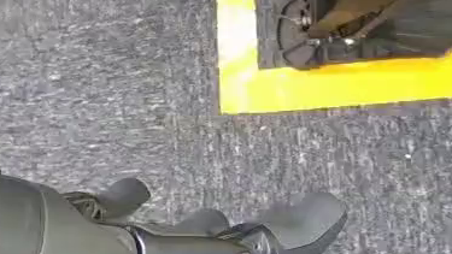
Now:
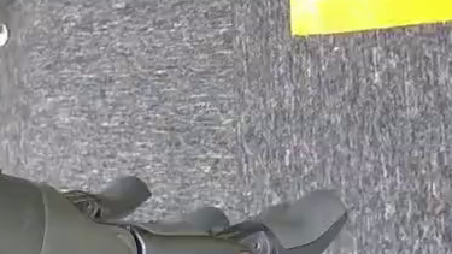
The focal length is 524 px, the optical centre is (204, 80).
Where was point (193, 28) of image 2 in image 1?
[126, 103]
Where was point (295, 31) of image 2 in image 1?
[224, 110]
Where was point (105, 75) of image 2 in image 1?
[37, 147]
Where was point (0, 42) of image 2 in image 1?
out of view
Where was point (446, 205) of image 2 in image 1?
out of view
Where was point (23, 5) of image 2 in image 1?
out of view
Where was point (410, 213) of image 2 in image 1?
out of view
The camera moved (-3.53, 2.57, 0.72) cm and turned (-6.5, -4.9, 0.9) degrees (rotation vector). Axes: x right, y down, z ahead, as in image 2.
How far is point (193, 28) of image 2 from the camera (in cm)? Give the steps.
Match in image 1: (126, 103)
Lens distortion: small
With the camera's turn undone = (126, 103) rotated by (6.5, 4.9, -0.9) degrees = (171, 44)
Parallax in x = 171 − 193 = -22 px
Pixels from centre = 171 − 204 = -33 px
Depth = (focal length × move right − pixels from centre × move ahead) / parallax = (524 × (-3.53) − (-33) × 0.72) / (-22) = (-1849.72 − (-23.76)) / (-22) = -1825.96 / (-22) = 83.0 cm
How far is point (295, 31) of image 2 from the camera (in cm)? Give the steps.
Match in image 1: (224, 110)
Lens distortion: small
With the camera's turn undone = (224, 110) rotated by (6.5, 4.9, -0.9) degrees = (269, 50)
Parallax in x = 269 − 295 = -26 px
Pixels from centre = 269 − 204 = 65 px
Depth = (focal length × move right − pixels from centre × move ahead) / parallax = (524 × (-3.53) − 65 × 0.72) / (-26) = (-1849.72 − 46.8) / (-26) = -1896.52 / (-26) = 72.9 cm
